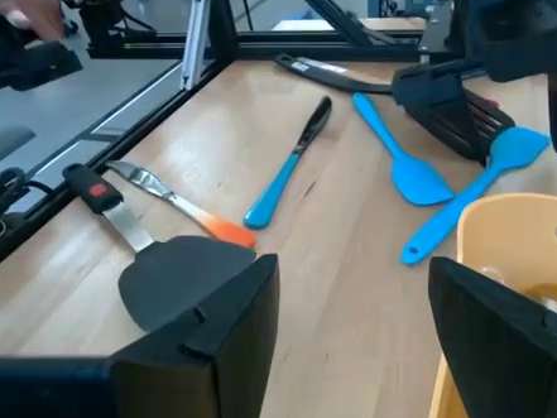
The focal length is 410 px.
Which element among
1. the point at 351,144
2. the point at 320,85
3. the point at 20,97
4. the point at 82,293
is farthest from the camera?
the point at 20,97

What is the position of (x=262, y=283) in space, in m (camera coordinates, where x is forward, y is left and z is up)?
(0.086, 0.003, -0.015)

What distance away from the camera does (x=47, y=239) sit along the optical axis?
0.378 m

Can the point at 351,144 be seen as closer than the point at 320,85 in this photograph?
Yes

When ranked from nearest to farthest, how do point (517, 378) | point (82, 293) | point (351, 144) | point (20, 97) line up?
point (517, 378) < point (82, 293) < point (351, 144) < point (20, 97)

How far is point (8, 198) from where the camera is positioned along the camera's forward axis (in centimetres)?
23.5

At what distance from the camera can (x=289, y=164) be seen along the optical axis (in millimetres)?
393

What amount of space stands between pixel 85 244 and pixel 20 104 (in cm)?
317.5

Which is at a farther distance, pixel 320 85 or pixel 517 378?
pixel 320 85

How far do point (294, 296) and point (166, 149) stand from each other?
0.859ft

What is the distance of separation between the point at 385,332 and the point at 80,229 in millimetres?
283

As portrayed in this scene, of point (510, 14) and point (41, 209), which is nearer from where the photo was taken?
point (510, 14)

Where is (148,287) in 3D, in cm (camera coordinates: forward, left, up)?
(27.7, 8.4, -5.1)

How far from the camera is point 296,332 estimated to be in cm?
25.7

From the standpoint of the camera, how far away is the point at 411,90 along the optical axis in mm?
337

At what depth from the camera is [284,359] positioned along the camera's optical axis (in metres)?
0.244

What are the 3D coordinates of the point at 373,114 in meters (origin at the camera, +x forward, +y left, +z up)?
(0.430, -0.102, 0.102)

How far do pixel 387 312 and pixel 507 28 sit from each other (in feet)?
0.651

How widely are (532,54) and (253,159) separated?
10.22 inches

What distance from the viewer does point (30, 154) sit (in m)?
2.368

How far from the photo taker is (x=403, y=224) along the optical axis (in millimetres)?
309

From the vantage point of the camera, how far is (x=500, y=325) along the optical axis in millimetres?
69

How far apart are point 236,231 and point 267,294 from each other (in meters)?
0.249
